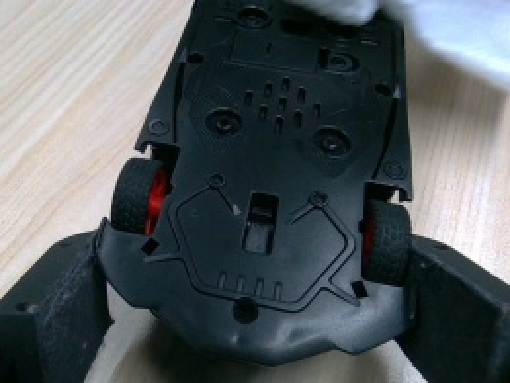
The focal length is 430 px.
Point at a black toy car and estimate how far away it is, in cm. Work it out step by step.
Location: (253, 245)
Edge pixels: (121, 179), (412, 183)
Span in the image = √((412 − 121)² + (183 − 179)²) = 291 px
True span ≈ 6.1 cm
Distance = focal length × true span ÷ span in the image = 430 × 6.1 ÷ 291 = 9.0 cm
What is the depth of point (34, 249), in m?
0.13
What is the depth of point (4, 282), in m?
0.13
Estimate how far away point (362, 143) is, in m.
0.09
